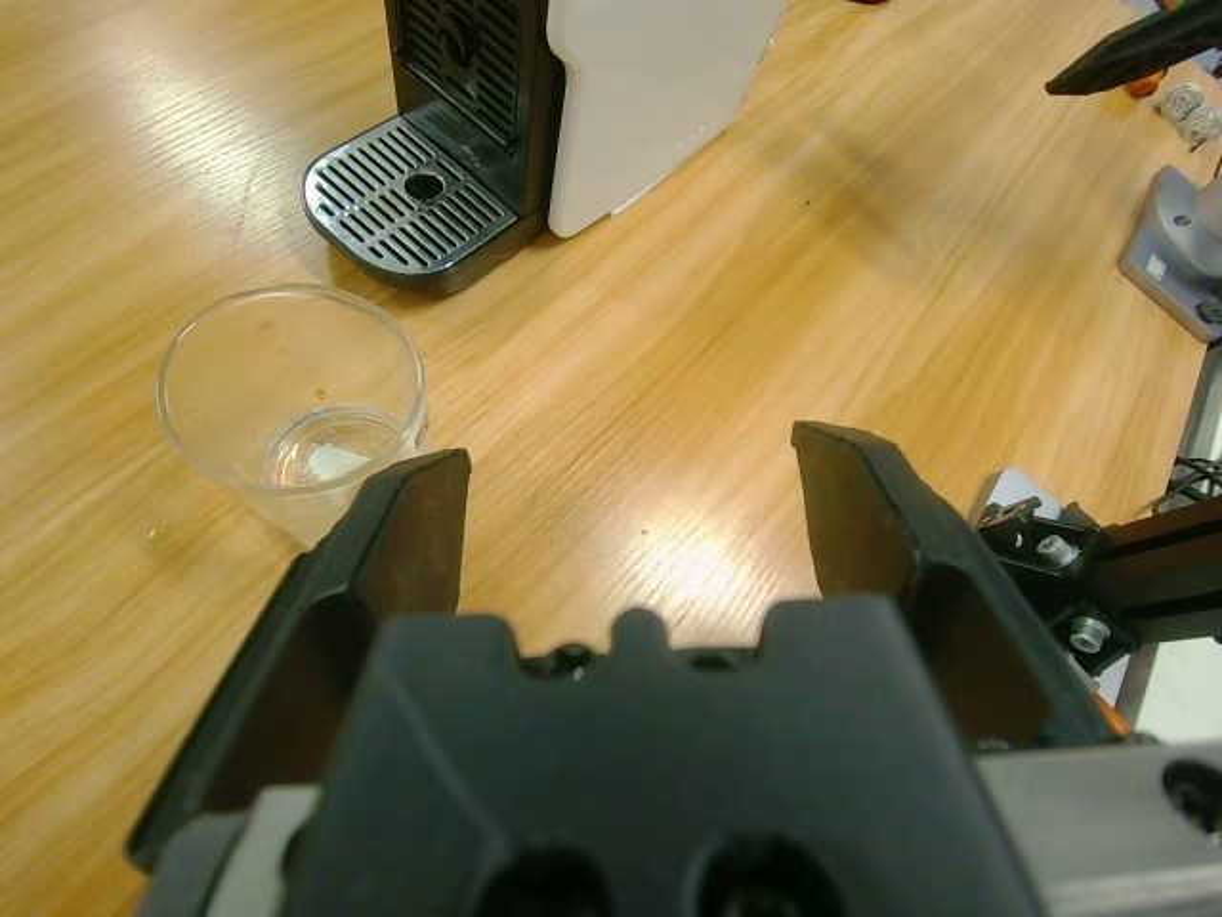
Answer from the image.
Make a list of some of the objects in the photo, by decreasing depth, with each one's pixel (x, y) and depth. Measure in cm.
clear glass cup: [287, 396]; 24.8 cm
black and white coffee machine: [516, 121]; 23.9 cm

